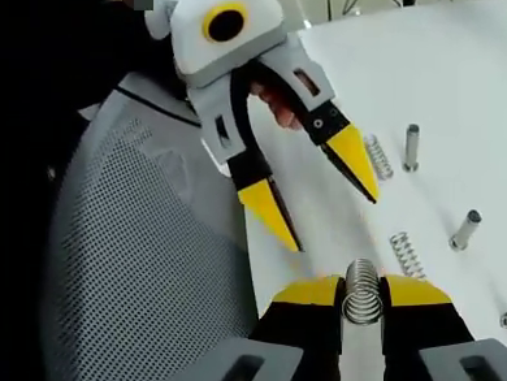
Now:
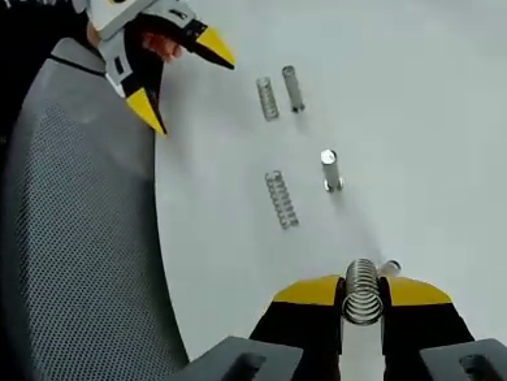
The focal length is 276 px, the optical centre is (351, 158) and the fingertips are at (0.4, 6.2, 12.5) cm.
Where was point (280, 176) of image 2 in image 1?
[405, 237]
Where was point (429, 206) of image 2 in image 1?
out of view
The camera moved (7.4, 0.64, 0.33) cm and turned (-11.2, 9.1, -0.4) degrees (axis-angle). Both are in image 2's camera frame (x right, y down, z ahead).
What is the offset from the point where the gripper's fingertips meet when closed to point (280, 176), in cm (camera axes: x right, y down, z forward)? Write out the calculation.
Same point in image 1: (405, 237)
Lens distortion: small
With the camera's turn undone = (405, 237) rotated by (11.2, -9.1, 0.4) degrees = (359, 180)
Shift in x = 359 − 280 = 79 px
Pixels from centre = 359 − 351 = 8 px
Depth = (focal length × move right − pixels from centre × move ahead) ÷ shift = (276 × 7.4 − 8 × 0.33) ÷ 79 = (2042.4 − 2.64) ÷ 79 = 2039.76 ÷ 79 = 25.8 cm
Right of the camera ≈ -6.9 cm
Down from the camera ≈ 1.7 cm
Offset = (right, down, depth) − fingertips = (-6.9, 1.7, 25.8) − (0.4, 6.2, 12.5) = (-7.3, -4.5, 13.3) cm
Is that point where the fingertips would close? no
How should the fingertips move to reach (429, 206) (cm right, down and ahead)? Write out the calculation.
Same point in image 1: out of view, so can't triangulate
Depth by eye ≈ 23.8 cm
Right of the camera ≈ 7.0 cm
Down from the camera ≈ 4.3 cm
Offset = (right, down, depth) − fingertips = (7.0, 4.3, 23.8) − (0.4, 6.2, 12.5) = (6.6, -1.9, 11.3) cm
Is that point where the fingertips would close? no
